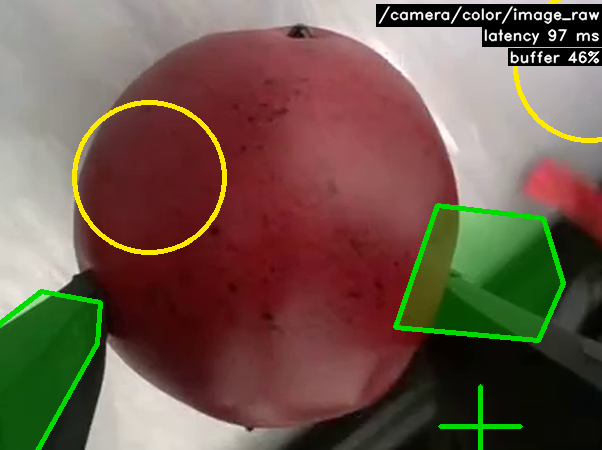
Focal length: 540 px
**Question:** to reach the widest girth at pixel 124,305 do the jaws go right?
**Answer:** no

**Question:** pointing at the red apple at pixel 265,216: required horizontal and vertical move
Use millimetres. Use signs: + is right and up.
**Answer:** (-5, 27)

